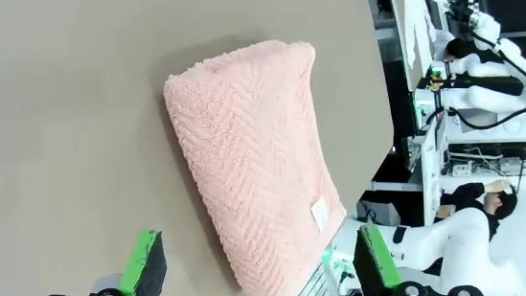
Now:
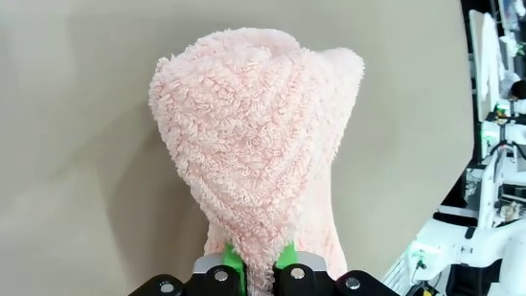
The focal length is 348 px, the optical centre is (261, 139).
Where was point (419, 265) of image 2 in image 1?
[345, 276]
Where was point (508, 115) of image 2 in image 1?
[444, 78]
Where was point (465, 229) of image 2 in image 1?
[392, 231]
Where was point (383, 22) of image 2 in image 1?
[192, 21]
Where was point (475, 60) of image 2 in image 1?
[397, 27]
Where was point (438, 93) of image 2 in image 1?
[321, 88]
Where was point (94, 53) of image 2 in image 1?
out of view
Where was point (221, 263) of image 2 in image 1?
on the gripper
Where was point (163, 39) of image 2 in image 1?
out of view
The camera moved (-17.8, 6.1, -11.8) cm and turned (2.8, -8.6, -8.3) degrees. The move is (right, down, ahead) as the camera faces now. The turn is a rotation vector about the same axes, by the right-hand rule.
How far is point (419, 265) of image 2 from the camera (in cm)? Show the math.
Match in image 1: (345, 276)
Lens distortion: too large to triangulate
Estimated depth ~ 90.5 cm
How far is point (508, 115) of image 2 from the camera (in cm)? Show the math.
Match in image 1: (444, 78)
Lens distortion: too large to triangulate
Estimated depth ~ 218.8 cm
